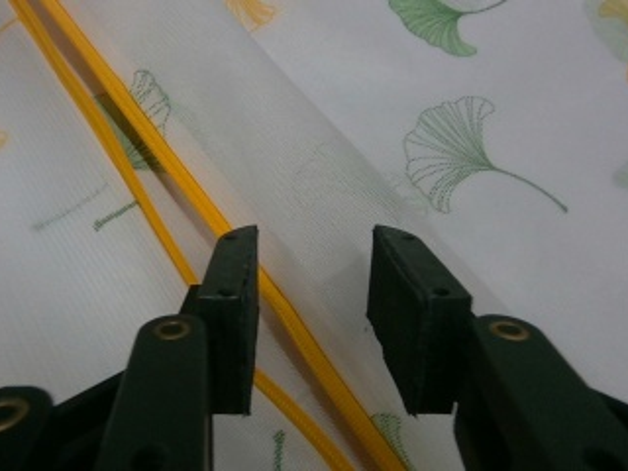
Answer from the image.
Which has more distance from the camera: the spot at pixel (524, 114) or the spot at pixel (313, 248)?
Of the spot at pixel (313, 248) and the spot at pixel (524, 114), the camera is farther from the spot at pixel (524, 114).
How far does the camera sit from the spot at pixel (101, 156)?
The range from the camera to the spot at pixel (101, 156) is 12.6cm.
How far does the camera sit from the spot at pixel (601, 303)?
Looking through the camera, the spot at pixel (601, 303) is about 13.9cm away.
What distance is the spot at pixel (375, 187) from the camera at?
As far as I can tell, the spot at pixel (375, 187) is 12.8cm from the camera.
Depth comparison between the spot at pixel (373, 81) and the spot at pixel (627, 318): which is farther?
Out of the spot at pixel (373, 81) and the spot at pixel (627, 318), the one further from the camera is the spot at pixel (373, 81).
